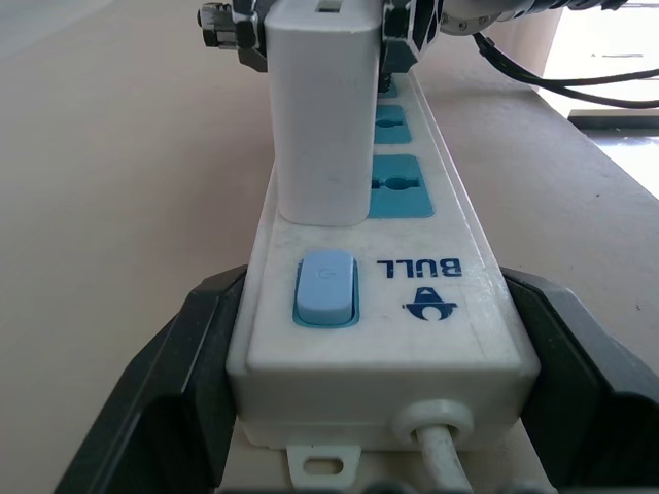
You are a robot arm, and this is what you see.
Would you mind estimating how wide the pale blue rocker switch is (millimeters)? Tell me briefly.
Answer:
I'd put it at 12 millimeters.
